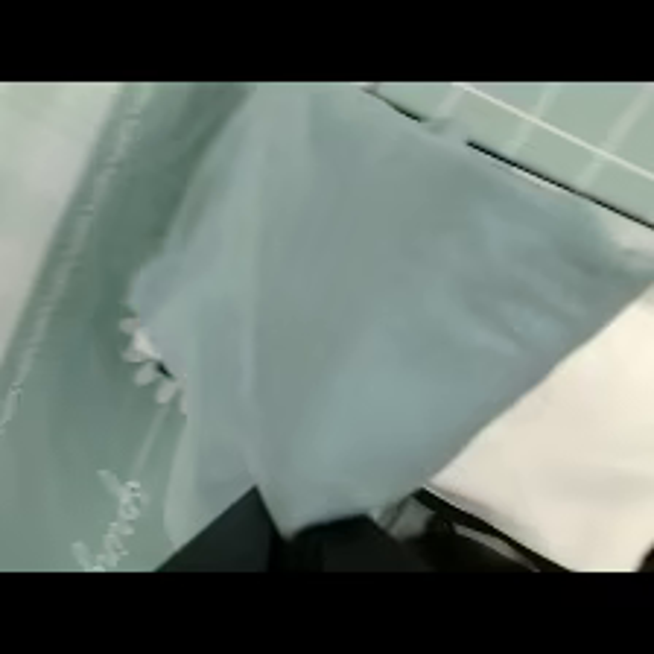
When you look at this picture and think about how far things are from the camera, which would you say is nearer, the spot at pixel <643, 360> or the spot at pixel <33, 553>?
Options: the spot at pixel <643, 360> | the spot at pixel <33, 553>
the spot at pixel <643, 360>
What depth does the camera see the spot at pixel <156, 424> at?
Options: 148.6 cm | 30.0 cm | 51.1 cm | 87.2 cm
51.1 cm
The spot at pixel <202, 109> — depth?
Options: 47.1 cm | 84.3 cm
47.1 cm
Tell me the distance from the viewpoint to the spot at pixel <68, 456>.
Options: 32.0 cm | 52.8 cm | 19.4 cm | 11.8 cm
52.8 cm
